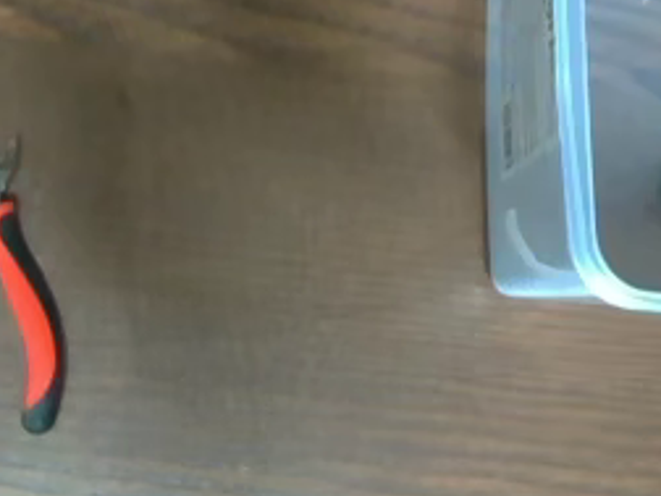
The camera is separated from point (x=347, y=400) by 325 millimeters.
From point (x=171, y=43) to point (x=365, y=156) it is 89 millimeters.
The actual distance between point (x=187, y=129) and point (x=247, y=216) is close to 41 millimeters.
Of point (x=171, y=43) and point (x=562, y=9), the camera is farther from point (x=171, y=43).
